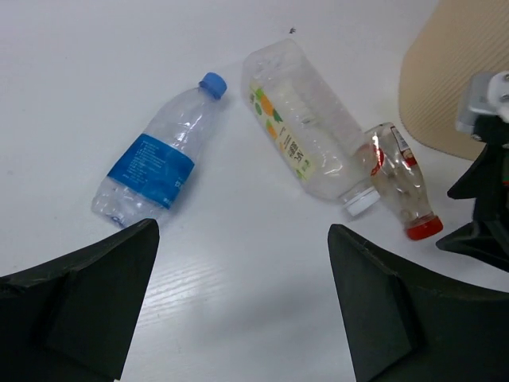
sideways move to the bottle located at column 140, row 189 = 11.9 centimetres left
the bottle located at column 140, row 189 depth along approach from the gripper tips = 13.6 centimetres
